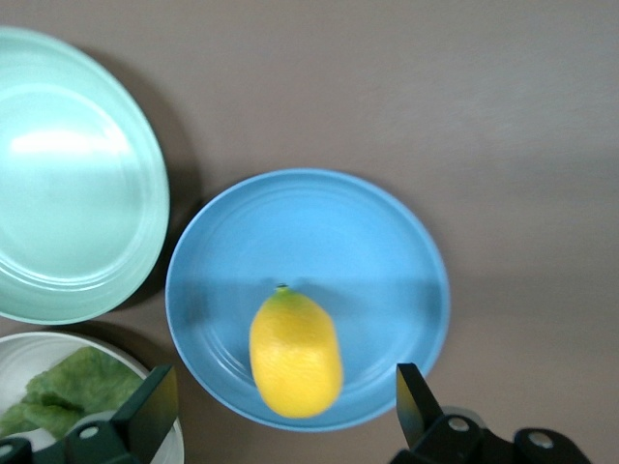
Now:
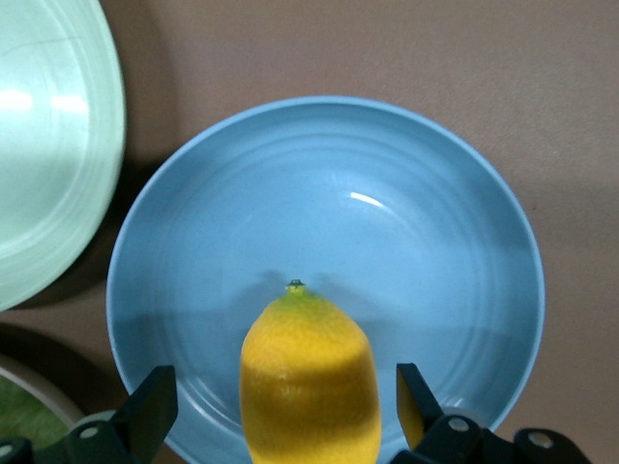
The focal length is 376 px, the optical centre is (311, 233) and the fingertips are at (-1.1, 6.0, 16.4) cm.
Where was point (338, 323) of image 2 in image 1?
[309, 309]
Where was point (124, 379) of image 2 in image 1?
[179, 351]
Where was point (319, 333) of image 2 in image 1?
[295, 316]
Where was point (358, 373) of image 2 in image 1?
[321, 340]
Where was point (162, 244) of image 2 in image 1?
[196, 265]
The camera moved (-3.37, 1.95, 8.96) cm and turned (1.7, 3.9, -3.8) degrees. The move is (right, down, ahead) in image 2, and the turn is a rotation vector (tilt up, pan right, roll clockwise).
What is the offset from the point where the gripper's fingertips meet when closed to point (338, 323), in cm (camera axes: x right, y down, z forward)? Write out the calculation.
In image 1: (309, 309)
Lens distortion: small
With the camera's turn undone = (309, 309) rotated by (-1.7, -3.9, 3.8) degrees = (278, 320)
Shift in x = 278 - 338 = -60 px
Pixels from centre = 278 - 311 = -33 px
Depth = (focal length · move right - pixels from centre · move ahead) / shift = (376 · (-3.37) - (-33) · 8.96) / (-60) = (-1267.12 - (-295.68)) / (-60) = -971.44 / (-60) = 16.2 cm
Right of the camera = (x - centre x) · depth / focal length = (338 - 311) · 16.2 / 376 = 1.2 cm
Down from the camera = (y - centre y) · depth / focal length = (323 - 233) · 16.2 / 376 = 3.9 cm
From the fingertips = (right, down, depth) - fingertips = (1.2, 3.9, 16.2) - (-1.1, 6.0, 16.4) = (2.3, -2.1, -0.2) cm
If I closed now, would that point be between the fingertips? no
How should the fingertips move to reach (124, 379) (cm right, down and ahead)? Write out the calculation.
In image 1: (179, 351)
Lens distortion: small
With the camera's turn undone = (179, 351) rotated by (-1.7, -3.9, 3.8) degrees = (140, 357)
Shift in y = 357 - 379 = -22 px
Pixels from centre = 357 - 233 = 124 px
Depth = (focal length · move down - pixels from centre · move ahead) / shift = (376 · 1.95 - 124 · 8.96) / (-22) = (733.2 - 1111.04) / (-22) = -377.84 / (-22) = 17.2 cm
Right of the camera = (x - centre x) · depth / focal length = (124 - 311) · 17.2 / 376 = -8.6 cm
Down from the camera = (y - centre y) · depth / focal length = (379 - 233) · 17.2 / 376 = 6.7 cm
From the fingertips = (right, down, depth) - fingertips = (-8.6, 6.7, 17.2) - (-1.1, 6.0, 16.4) = (-7.5, 0.7, 0.8) cm
If I closed now, would that point be between the fingertips? no
